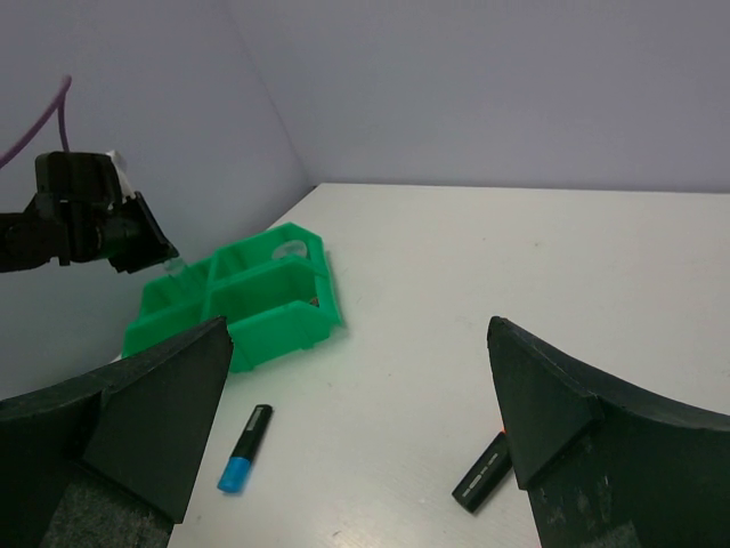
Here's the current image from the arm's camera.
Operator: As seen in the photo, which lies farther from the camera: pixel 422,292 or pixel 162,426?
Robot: pixel 422,292
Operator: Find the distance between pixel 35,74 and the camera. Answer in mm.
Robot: 660 mm
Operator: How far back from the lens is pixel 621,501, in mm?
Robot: 69 mm
